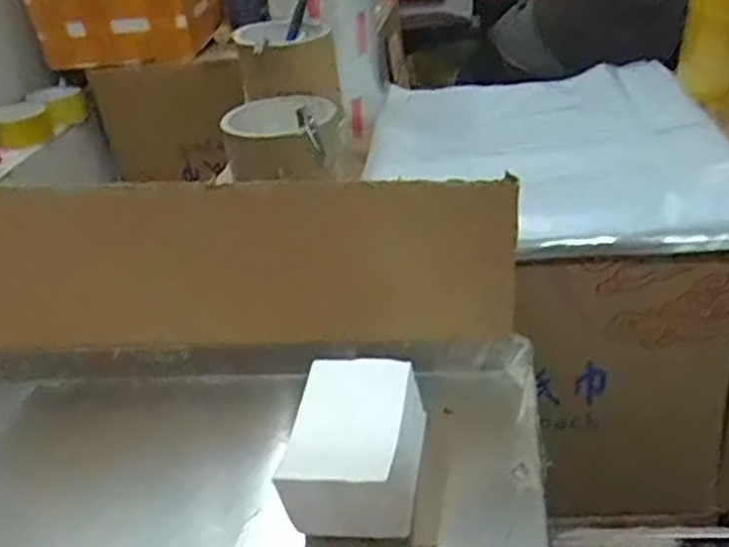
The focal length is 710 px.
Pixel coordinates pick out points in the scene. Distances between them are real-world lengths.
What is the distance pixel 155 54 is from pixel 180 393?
0.816 meters

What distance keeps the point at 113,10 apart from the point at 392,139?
25.72 inches

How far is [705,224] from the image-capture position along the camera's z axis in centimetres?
56.1

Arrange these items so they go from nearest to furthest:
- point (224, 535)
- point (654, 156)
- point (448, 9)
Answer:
point (224, 535) < point (654, 156) < point (448, 9)

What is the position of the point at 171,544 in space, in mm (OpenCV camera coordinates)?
(-120, 169, 454)

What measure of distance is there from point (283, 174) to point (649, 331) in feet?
1.166

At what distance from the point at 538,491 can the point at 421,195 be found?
20.5cm

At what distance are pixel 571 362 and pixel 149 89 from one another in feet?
3.412

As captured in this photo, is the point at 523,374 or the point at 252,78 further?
the point at 252,78

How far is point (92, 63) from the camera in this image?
1.226m

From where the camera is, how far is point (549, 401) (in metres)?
0.682

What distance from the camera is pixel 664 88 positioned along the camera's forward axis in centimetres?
73.5

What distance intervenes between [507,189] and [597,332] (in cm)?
25.4

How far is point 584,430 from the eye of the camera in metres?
0.701

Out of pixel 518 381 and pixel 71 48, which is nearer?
pixel 518 381

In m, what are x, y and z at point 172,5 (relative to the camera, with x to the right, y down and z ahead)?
(-0.299, -0.420, 1.141)

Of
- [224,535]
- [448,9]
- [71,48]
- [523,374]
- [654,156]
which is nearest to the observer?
[224,535]

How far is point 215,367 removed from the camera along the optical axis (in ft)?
1.881

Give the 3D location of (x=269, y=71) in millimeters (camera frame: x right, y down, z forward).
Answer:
(-88, -188, 673)

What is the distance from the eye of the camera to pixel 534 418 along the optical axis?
0.498m

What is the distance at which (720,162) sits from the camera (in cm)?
58.0

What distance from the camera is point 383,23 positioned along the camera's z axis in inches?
51.59

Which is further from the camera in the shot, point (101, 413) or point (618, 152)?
point (618, 152)
